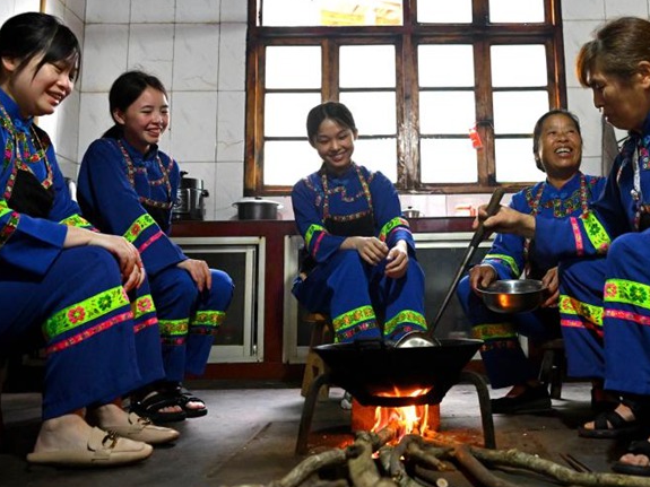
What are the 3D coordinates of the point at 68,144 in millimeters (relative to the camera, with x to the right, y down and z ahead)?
(-1742, -683, 4212)

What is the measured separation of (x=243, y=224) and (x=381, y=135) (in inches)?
52.3

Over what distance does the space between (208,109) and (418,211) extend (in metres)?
1.71

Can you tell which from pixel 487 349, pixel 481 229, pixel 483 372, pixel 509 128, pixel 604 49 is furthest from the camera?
pixel 509 128

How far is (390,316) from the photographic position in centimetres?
232

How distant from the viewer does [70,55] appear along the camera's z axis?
166cm

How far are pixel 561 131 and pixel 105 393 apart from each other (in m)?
1.88

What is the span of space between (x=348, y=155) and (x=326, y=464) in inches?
69.6

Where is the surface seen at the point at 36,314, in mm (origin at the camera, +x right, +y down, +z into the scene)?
(-704, 174, 1534)

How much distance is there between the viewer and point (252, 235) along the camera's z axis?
3.59 metres

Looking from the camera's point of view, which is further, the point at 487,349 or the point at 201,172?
the point at 201,172

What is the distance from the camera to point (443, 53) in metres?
4.37

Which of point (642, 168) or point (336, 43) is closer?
point (642, 168)

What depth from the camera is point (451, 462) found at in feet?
4.47

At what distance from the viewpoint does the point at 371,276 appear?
7.88ft

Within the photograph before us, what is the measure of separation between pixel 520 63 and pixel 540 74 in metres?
0.17

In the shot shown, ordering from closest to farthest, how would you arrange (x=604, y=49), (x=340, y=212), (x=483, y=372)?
(x=604, y=49)
(x=340, y=212)
(x=483, y=372)

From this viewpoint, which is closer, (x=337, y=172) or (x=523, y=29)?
(x=337, y=172)

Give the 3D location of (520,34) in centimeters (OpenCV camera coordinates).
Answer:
(146, -157, 430)

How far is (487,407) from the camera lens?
1500 mm

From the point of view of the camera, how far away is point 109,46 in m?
4.45

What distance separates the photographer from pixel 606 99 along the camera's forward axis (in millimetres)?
1562

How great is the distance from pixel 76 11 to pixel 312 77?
5.59 feet
